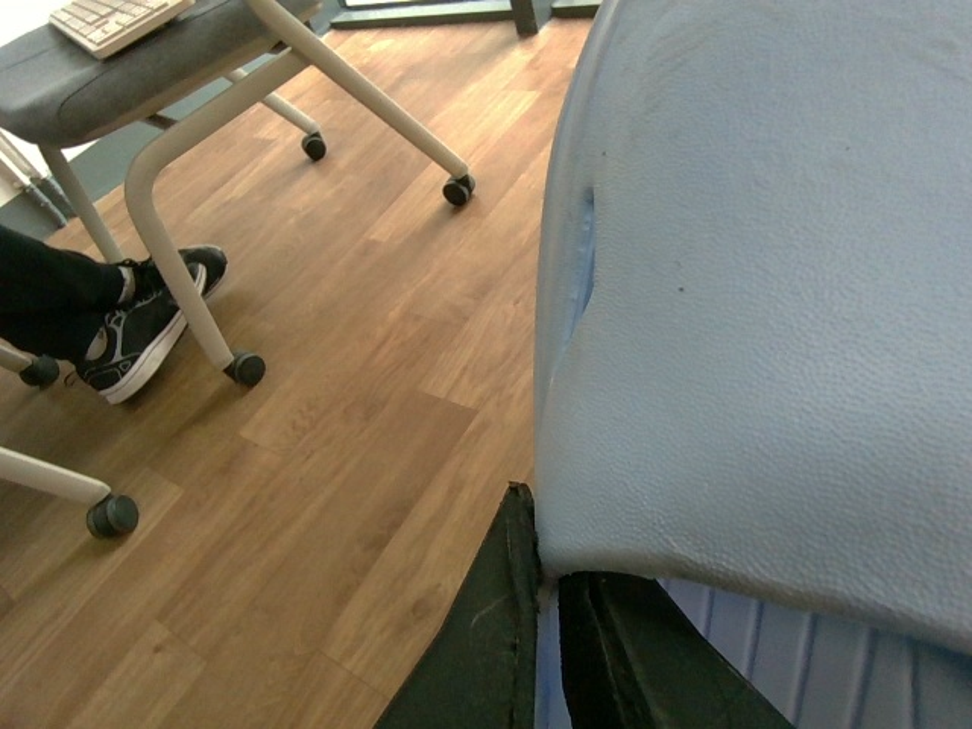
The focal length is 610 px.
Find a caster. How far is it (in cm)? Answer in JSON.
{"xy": [113, 517], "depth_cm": 82.4}
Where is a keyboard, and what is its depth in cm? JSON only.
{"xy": [102, 26], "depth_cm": 70.6}
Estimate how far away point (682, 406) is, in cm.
6.6
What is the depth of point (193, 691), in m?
0.68
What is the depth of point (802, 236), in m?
0.06
